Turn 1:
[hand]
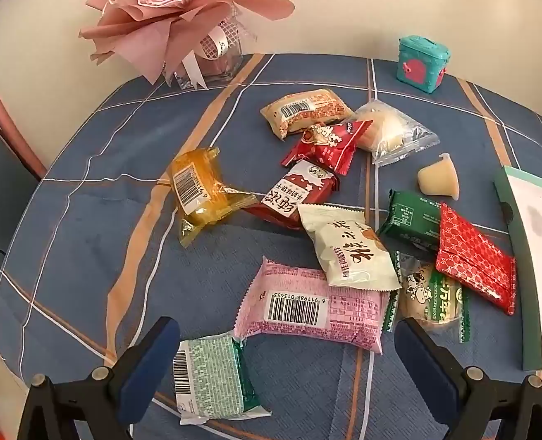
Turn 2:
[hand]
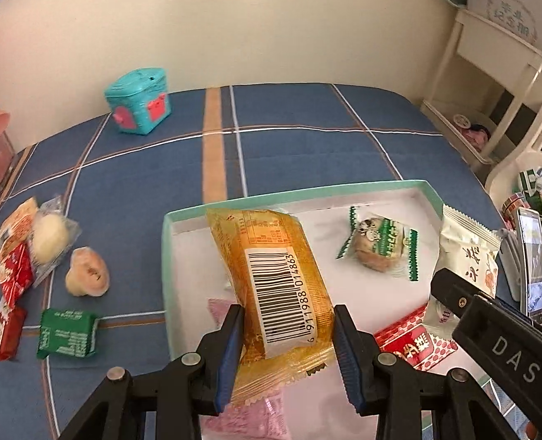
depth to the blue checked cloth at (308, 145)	31.7 cm
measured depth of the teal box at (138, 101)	28.5 cm
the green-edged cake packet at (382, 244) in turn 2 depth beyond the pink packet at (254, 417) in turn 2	9.3 cm
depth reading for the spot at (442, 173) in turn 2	31.9 cm
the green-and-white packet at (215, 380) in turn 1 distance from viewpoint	14.3 cm
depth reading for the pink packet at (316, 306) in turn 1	15.2 cm
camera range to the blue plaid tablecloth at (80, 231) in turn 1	26.4 cm
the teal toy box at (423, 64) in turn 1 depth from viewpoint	29.2 cm
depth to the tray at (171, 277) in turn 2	19.0 cm
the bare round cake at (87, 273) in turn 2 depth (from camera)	17.9 cm
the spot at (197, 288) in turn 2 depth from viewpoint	20.2 cm
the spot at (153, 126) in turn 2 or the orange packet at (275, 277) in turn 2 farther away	the spot at (153, 126) in turn 2
